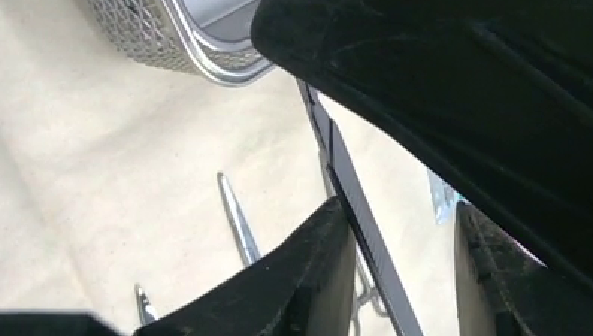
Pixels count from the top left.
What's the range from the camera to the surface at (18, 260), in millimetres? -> Close to 283 mm.
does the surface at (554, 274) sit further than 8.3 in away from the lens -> No.
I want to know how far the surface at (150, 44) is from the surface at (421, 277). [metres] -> I get 0.30 m.
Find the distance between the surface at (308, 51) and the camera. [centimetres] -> It's roughly 10 cm from the lens.
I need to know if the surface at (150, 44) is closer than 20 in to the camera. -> Yes.
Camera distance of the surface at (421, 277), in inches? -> 19 in, roughly.
